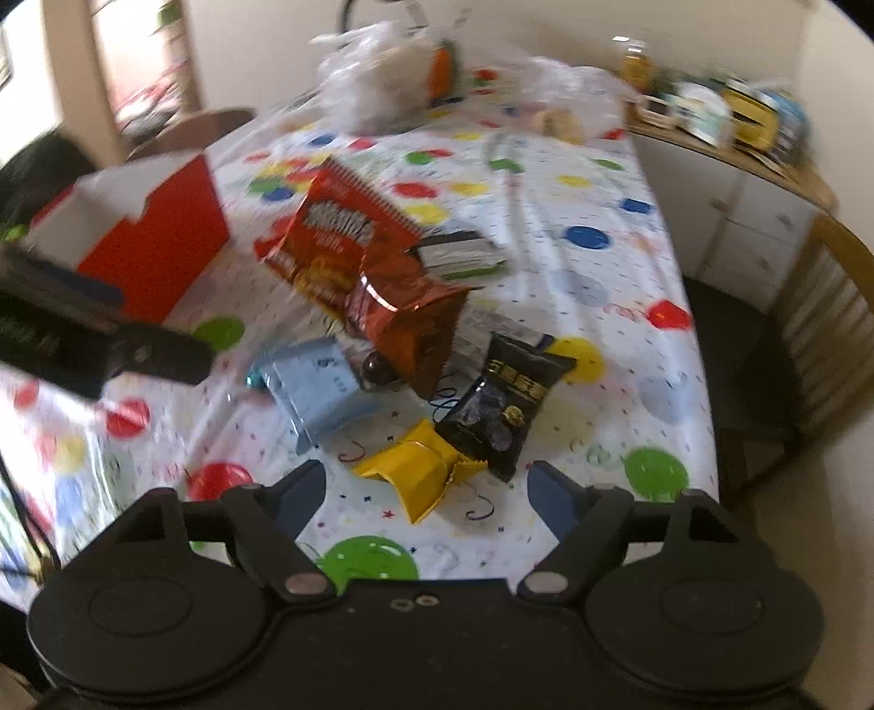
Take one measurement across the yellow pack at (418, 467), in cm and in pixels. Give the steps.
Actual size: about 4.1 cm
Opposite edges: (397, 441), (443, 498)
Size in the image = sqrt((443 - 397)^2 + (498 - 441)^2) = 73 px
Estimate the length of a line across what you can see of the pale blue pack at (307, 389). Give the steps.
Actual size: about 5.4 cm
Opposite edges: (280, 409), (348, 360)
Size in the image = sqrt((348 - 280)^2 + (409 - 360)^2) = 84 px
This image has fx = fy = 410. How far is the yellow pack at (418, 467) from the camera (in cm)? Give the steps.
Distance = focal length * actual size / size in the image = 410 * 4.1 / 73 = 23.0 cm
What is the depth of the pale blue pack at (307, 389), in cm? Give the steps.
Distance = focal length * actual size / size in the image = 410 * 5.4 / 84 = 26.4 cm
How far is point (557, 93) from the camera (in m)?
0.512
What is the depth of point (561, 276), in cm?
34.4
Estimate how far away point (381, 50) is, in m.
0.490
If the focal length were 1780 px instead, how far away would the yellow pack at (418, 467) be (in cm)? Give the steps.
Distance = focal length * actual size / size in the image = 1780 * 4.1 / 73 = 100.0 cm
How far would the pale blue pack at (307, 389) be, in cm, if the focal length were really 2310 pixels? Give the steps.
Distance = focal length * actual size / size in the image = 2310 * 5.4 / 84 = 148.5 cm
